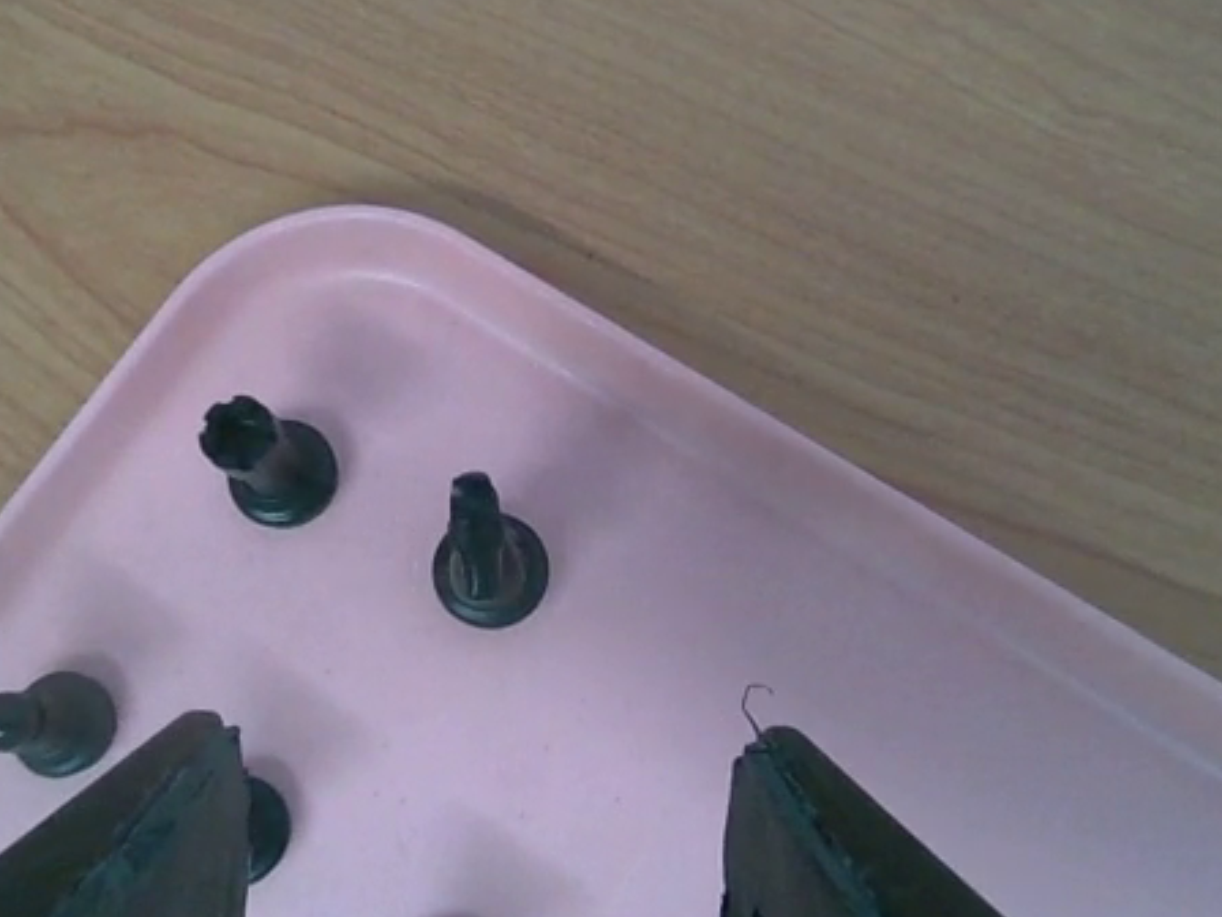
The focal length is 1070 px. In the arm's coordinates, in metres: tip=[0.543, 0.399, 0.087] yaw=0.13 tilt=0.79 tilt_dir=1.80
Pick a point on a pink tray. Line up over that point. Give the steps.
Pink tray: pixel (503, 787)
Going straight down, the gripper lands at: (540, 777)
Offset right in the picture ≈ -0.005 m
Offset up in the picture ≈ -0.001 m
Picture right, in the arm's axes = (cos(yaw), sin(yaw)) = (cos(0.13), sin(0.13)) = (0.992, 0.130)
Picture up, in the arm's axes = (-sin(yaw), cos(yaw)) = (-0.130, 0.992)
Move = offset right · picture right + offset up · picture up = -0.005 · (0.992, 0.130) + (-0.001) · (-0.130, 0.992) = (-0.005, -0.002) m
New position = tip + move = (0.543, 0.399) + (-0.005, -0.002) = (0.538, 0.397) m
Length of the move = √((-0.005)² + (-0.002)²) = 0.005 m
Already lined up (within 0.02 m)? 0.005 < 0.02, so yes
